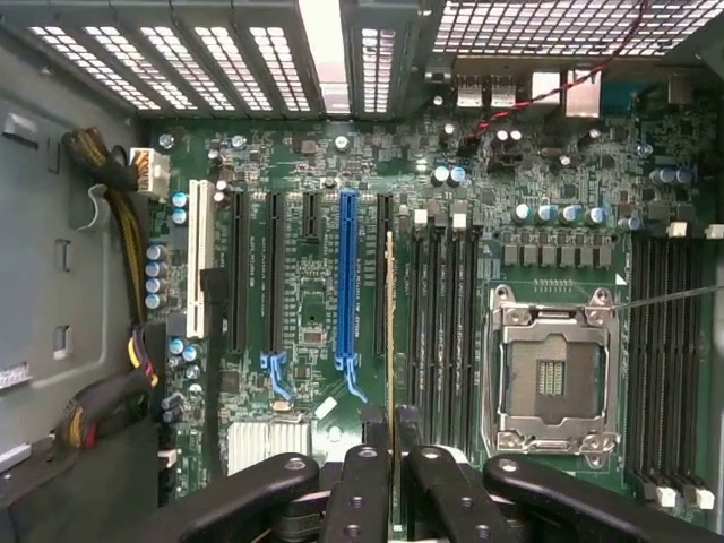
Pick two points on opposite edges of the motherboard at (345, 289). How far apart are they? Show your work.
Real size: about 31.7 cm
Endpoints: (148, 280), (707, 306)
Size in pixels = sqrt((707 - 148)^2 + (306 - 280)^2) = 560 px
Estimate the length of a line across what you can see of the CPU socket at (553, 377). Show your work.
Real size: about 8.3 cm
Endpoints: (553, 304), (553, 453)
Size in pixels = 453 - 304 = 149 px
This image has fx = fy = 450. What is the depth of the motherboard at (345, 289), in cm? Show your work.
Depth = focal length * real size / size in pixels = 450 * 31.7 / 560 = 25.5 cm
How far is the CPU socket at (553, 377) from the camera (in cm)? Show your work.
Depth = focal length * real size / size in pixels = 450 * 8.3 / 149 = 25.1 cm
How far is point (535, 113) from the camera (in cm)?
23.8
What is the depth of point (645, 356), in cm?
25.0
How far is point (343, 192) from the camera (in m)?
0.24
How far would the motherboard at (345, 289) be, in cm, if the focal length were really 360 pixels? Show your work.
Depth = focal length * real size / size in pixels = 360 * 31.7 / 560 = 20.4 cm
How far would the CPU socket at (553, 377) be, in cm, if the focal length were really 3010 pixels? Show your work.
Depth = focal length * real size / size in pixels = 3010 * 8.3 / 149 = 167.7 cm
